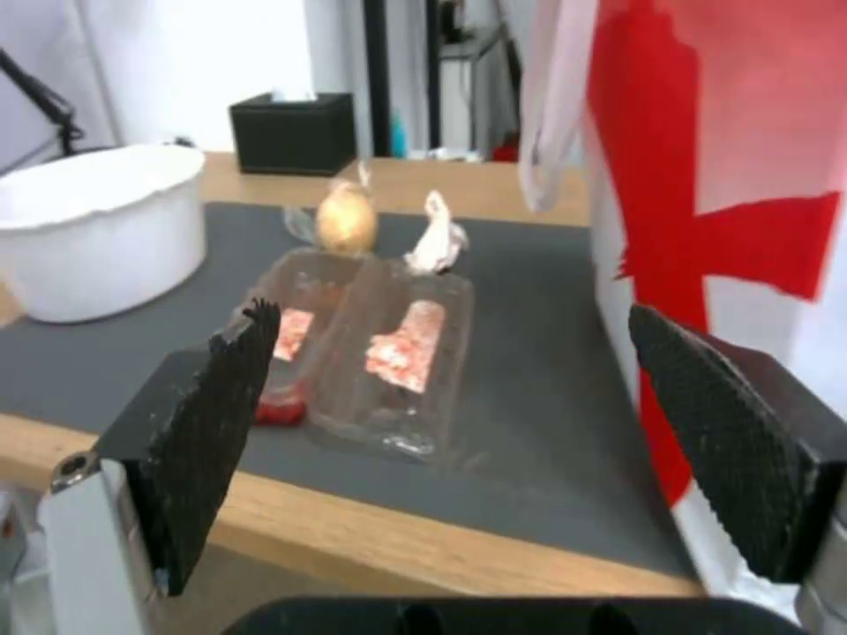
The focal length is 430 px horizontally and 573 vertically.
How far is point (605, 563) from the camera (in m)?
0.254
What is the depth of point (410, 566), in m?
0.263
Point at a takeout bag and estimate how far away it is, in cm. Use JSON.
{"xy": [707, 104], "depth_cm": 18.1}
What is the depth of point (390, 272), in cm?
48.4
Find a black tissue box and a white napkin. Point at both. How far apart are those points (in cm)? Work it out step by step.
Black tissue box: at (283, 138), depth: about 78.7 cm
White napkin: at (442, 241), depth: about 49.9 cm
Offset in the image plane: about 33.2 cm
Depth offset = 78.7 - 49.9 = 28.8 cm
Distance = sqrt(offset in the image plane^2 + depth offset^2) = sqrt(33.2^2 + 28.8^2) = 44.0 cm
